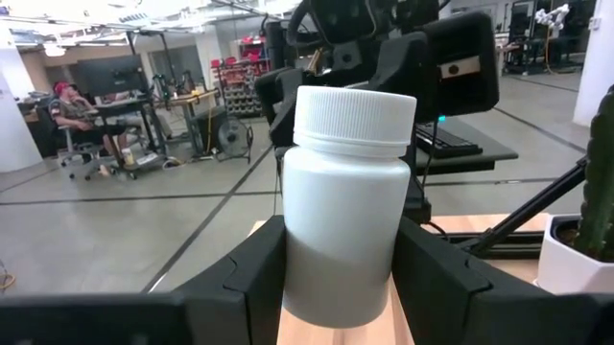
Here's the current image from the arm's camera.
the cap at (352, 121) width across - 16mm
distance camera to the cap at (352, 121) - 78mm
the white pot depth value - 443mm
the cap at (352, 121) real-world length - 32mm
